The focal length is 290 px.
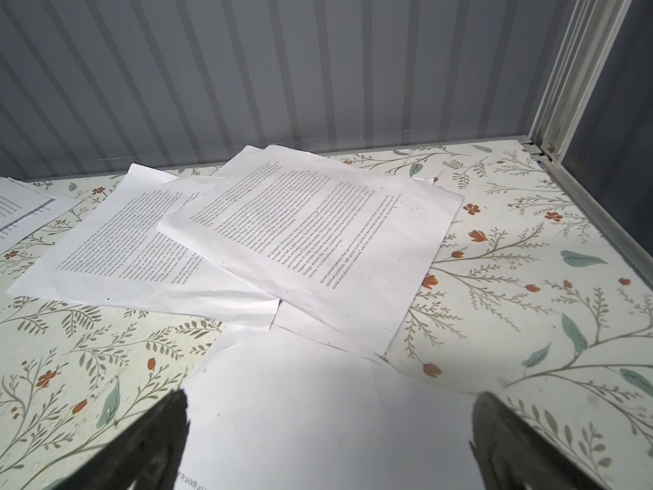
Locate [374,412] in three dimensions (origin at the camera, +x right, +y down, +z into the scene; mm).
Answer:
(31, 100, 185)

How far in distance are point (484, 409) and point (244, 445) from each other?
152 millimetres

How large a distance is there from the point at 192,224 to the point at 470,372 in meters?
0.312

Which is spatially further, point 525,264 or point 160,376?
point 525,264

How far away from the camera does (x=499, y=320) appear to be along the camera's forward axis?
216 mm

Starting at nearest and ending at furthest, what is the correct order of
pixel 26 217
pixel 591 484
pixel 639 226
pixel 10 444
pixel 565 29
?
pixel 591 484 → pixel 10 444 → pixel 639 226 → pixel 565 29 → pixel 26 217

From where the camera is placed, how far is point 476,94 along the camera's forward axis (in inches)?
15.84

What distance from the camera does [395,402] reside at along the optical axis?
0.187 meters

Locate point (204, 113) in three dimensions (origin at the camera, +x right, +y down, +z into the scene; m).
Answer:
(-0.185, -0.188, 0.443)

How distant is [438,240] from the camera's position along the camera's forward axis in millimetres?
280

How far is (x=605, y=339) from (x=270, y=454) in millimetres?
234

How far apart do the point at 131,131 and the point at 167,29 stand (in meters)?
0.170

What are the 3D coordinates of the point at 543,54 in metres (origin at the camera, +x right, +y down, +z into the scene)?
(0.278, -0.228, 0.365)

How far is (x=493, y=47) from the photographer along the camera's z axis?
1.195ft

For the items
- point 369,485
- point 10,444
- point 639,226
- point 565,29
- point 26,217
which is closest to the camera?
point 369,485

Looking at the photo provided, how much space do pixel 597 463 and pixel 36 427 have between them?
1.158 feet

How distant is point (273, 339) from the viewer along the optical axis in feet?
0.755

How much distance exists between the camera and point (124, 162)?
0.507 m

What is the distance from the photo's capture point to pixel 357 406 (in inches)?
7.43

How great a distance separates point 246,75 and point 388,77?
196mm

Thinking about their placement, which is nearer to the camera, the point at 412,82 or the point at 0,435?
the point at 0,435

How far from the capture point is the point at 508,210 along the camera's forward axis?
0.298m

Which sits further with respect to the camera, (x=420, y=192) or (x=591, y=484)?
(x=420, y=192)
